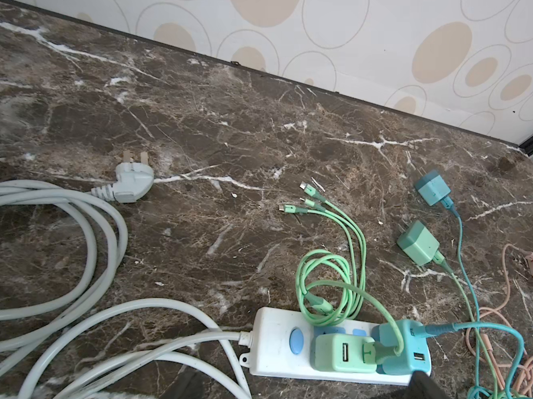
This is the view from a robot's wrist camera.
If the camera swivels sideways, in which direction, left or right, is the teal plug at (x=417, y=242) lost before it is ever centred?
left

Starting at the white power strip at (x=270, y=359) in the picture, which direction, left or right, leads horizontally to the teal plug?
right

